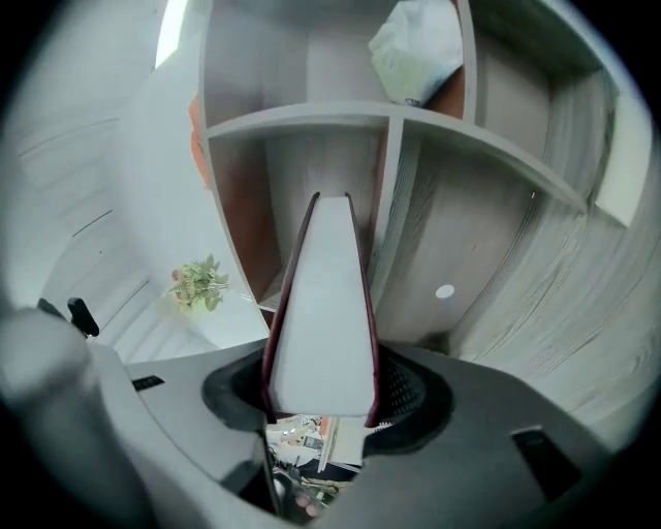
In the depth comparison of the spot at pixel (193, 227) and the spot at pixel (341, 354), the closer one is the spot at pixel (341, 354).
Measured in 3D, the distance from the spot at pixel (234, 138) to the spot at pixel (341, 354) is 290 mm.
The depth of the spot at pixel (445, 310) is 379 mm.
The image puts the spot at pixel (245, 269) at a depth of 264 mm.
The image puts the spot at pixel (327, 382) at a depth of 72 mm.
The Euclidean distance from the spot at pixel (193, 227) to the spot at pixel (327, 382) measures 581 mm.
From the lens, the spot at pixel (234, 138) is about 172 mm away.
